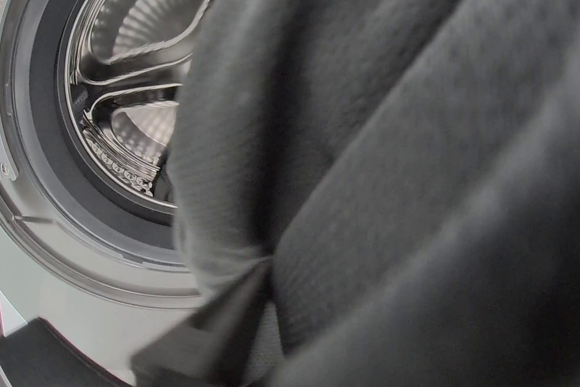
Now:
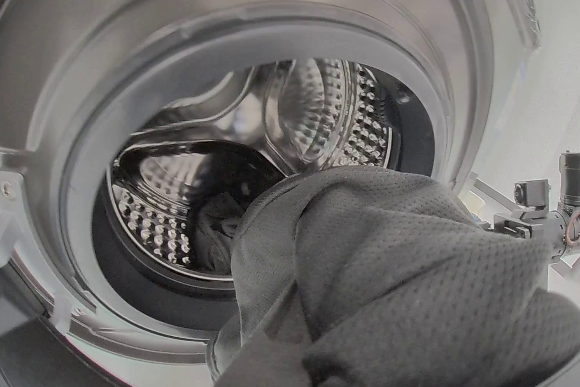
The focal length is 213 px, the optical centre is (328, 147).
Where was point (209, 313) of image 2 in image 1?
[139, 224]
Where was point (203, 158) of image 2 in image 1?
[173, 107]
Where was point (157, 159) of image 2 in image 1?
[128, 108]
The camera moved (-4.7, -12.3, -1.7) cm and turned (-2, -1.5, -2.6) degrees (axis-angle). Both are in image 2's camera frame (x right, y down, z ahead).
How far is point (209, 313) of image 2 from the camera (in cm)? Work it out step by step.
Match in image 1: (139, 224)
Lens distortion: too large to triangulate
Depth by eye ≈ 17.8 cm
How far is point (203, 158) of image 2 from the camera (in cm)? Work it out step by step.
Match in image 1: (173, 107)
Lens distortion: too large to triangulate
Depth by eye ≈ 37.3 cm
